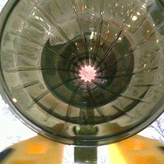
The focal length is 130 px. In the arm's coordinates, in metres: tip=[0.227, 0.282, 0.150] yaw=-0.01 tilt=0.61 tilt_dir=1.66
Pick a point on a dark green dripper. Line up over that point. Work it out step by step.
Dark green dripper: pixel (87, 68)
Where the gripper would land: (85, 132)
Gap right in the image ~ -0.001 m
Gap up in the image ~ 0.073 m
Image right, in the arm's axes = (cos(yaw), sin(yaw)) = (cos(-0.01), sin(-0.01)) = (1.000, -0.010)
Image up, in the arm's axes = (-sin(yaw), cos(yaw)) = (0.010, 1.000)
Move = gap right * image right + gap up * image up = -0.001 * (1.000, -0.010) + 0.073 * (0.010, 1.000) = (0.000, 0.073) m
Target = tip + move = (0.227, 0.282) + (0.000, 0.073) = (0.227, 0.355) m
Distance to move = sqrt(0.000**2 + 0.073**2) = 0.073 m
Lined up before the move (within 0.02 m)? 0.073 >= 0.02, so no
